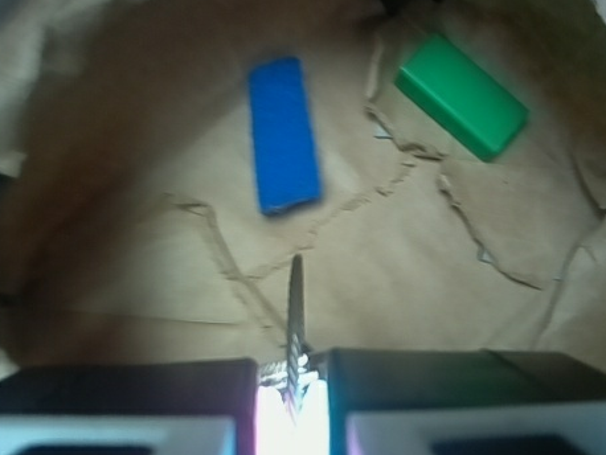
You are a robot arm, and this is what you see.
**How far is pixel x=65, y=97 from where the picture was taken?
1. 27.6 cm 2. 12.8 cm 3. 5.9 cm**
2.

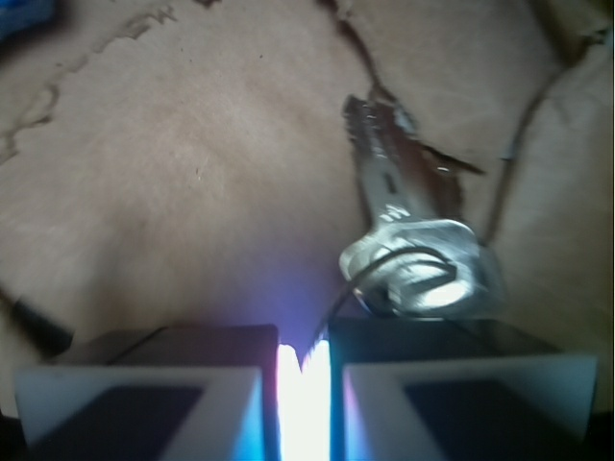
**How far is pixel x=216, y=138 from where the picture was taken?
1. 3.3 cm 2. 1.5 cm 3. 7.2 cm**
3.

